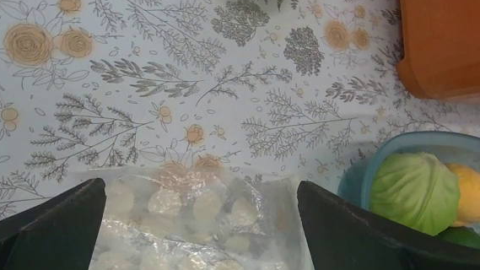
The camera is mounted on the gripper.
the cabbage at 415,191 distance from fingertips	29.9 cm
